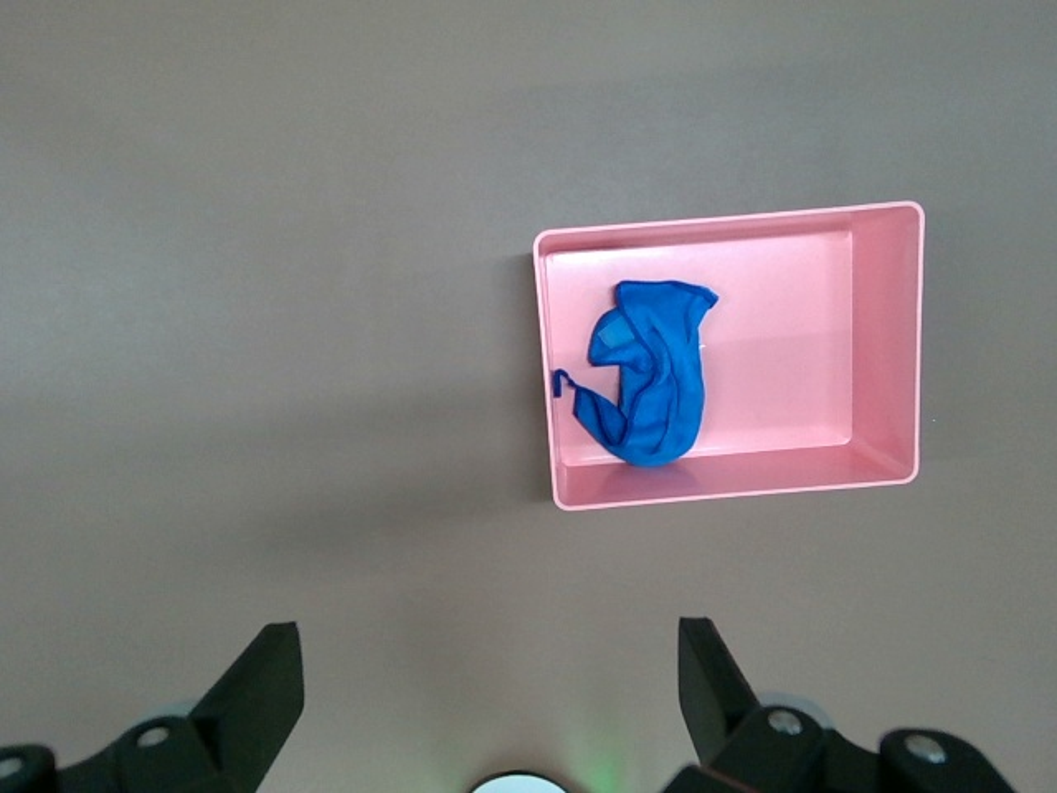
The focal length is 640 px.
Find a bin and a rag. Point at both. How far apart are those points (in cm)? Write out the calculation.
Bin: at (884, 347), depth ≈ 58.1 cm
Rag: at (653, 390), depth ≈ 60.8 cm
Gap in the image plane ≈ 21.1 cm
Depth gap = 60.8 − 58.1 = 2.7 cm
Distance = √(gap in the image plane² + depth gap²) = √(21.1² + 2.7²) = 21.3 cm
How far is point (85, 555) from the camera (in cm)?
68.0
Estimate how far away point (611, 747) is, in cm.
71.7
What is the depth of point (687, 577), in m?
0.68
